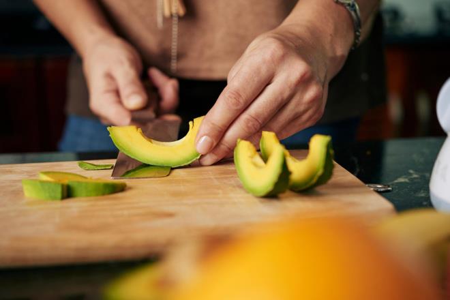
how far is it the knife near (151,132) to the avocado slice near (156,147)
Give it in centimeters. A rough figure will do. 6 cm
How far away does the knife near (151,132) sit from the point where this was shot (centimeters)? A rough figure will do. 92 cm
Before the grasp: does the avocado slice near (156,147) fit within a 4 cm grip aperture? Yes
